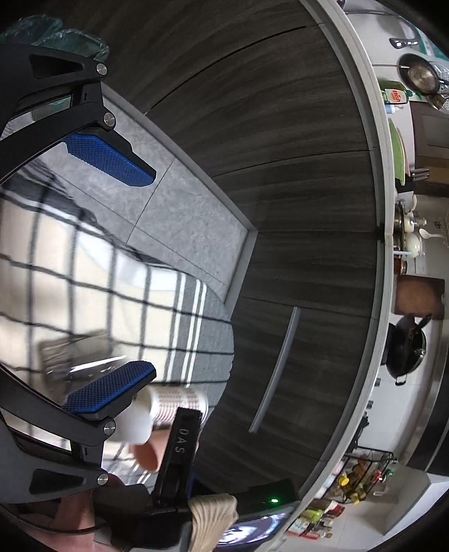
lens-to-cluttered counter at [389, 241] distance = 26.1 in.
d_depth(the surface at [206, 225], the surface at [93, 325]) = 31.0 in.
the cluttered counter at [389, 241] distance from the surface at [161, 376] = 37.3 in.
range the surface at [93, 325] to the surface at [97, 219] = 21.5 in.
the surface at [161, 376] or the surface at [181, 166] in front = The surface at [161, 376].
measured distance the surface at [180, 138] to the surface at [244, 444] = 50.7 in.
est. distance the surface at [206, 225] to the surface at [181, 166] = 12.0 in.
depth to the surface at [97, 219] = 25.0 in.
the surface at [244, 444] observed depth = 27.5 in.
